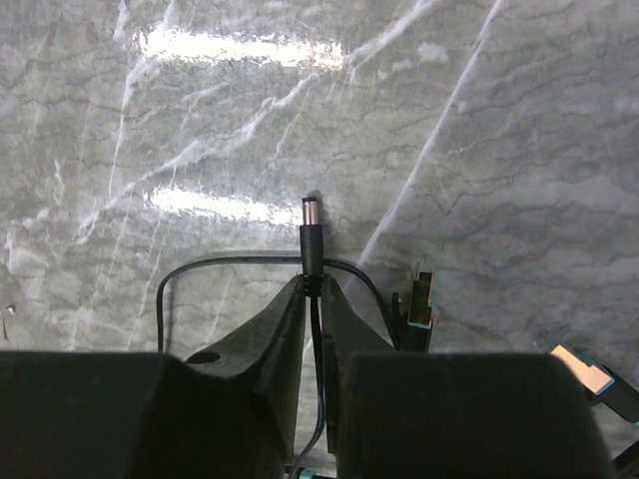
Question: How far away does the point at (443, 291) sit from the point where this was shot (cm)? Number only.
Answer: 14.6

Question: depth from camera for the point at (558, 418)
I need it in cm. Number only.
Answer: 3.0

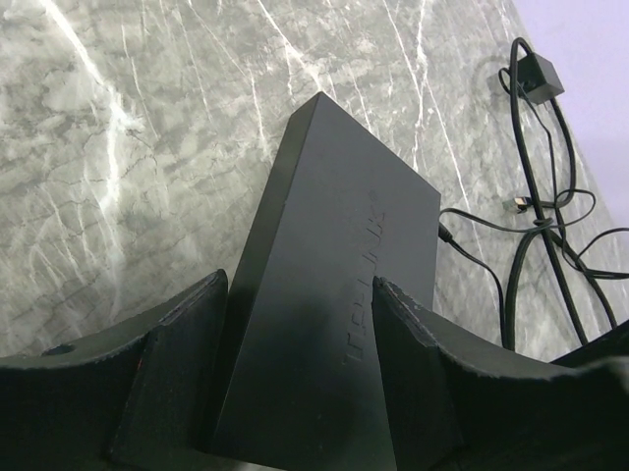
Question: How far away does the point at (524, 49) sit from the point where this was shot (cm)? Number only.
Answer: 47.8

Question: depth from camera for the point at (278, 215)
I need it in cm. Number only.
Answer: 15.0

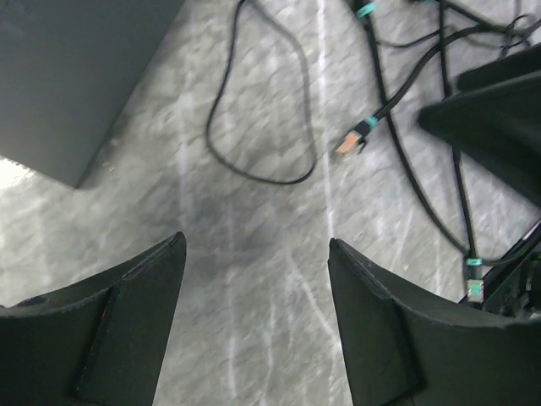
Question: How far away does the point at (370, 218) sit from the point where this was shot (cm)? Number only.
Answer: 26.4

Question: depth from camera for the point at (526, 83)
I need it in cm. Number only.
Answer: 13.7

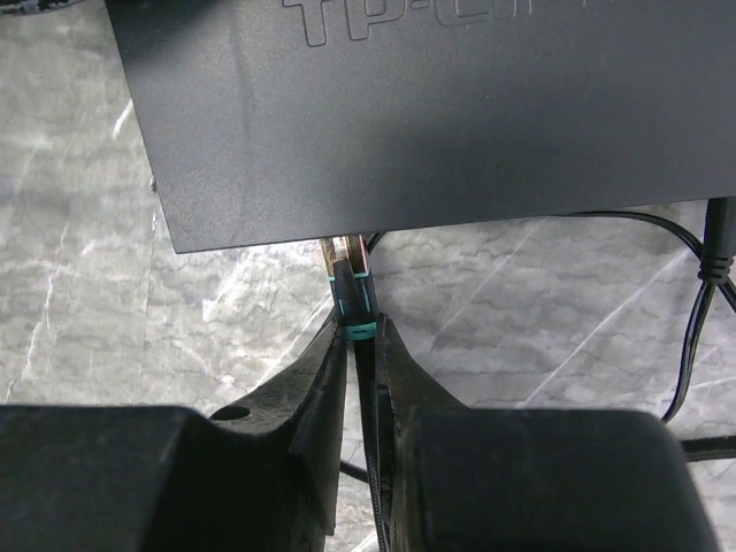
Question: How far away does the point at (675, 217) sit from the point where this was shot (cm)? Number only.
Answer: 13.2

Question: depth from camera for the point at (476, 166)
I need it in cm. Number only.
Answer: 10.5

